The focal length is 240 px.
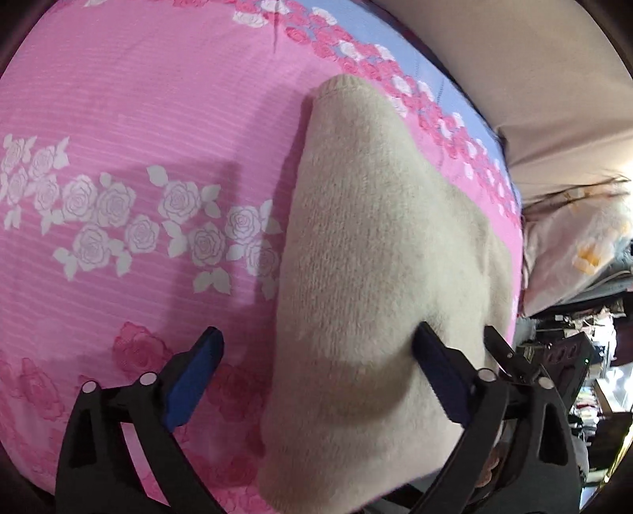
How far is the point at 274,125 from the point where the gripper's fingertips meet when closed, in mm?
121

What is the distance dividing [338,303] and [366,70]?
252 mm

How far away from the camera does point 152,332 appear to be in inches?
3.63

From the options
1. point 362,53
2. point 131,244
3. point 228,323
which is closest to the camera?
point 131,244

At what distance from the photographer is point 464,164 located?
12.31 inches

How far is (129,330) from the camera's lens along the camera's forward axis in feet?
0.282

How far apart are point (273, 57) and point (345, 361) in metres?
0.209

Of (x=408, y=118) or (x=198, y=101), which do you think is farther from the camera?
(x=408, y=118)

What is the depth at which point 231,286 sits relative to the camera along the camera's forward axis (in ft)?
0.383

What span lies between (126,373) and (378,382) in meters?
0.120

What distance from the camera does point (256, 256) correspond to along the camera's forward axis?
0.409 feet

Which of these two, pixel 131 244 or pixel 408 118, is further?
pixel 408 118

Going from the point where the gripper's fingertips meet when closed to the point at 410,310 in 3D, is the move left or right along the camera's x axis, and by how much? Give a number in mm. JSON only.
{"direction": "right", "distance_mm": 43}

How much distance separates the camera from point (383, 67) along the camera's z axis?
224 mm

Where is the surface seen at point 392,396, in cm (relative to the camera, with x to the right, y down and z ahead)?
(3.4, 6.3, 9.4)

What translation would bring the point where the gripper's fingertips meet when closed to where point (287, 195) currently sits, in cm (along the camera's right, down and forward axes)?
(-1.7, -7.2, 0.7)

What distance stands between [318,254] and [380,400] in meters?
0.072

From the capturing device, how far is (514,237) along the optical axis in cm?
48.8

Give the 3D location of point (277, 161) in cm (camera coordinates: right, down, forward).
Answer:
(-2.3, -5.7, 13.5)

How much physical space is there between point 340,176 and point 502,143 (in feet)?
2.134

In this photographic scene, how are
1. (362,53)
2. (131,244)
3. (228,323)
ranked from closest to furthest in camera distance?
(131,244) < (228,323) < (362,53)

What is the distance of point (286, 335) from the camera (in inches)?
4.13

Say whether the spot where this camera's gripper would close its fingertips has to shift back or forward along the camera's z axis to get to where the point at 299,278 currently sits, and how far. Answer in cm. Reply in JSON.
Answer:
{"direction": "back", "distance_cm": 2.4}

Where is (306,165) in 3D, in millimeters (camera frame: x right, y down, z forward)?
(-6, -50, 125)

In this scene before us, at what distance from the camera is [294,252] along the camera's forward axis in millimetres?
112

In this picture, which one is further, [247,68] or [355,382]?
[247,68]

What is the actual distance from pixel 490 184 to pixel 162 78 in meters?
0.543
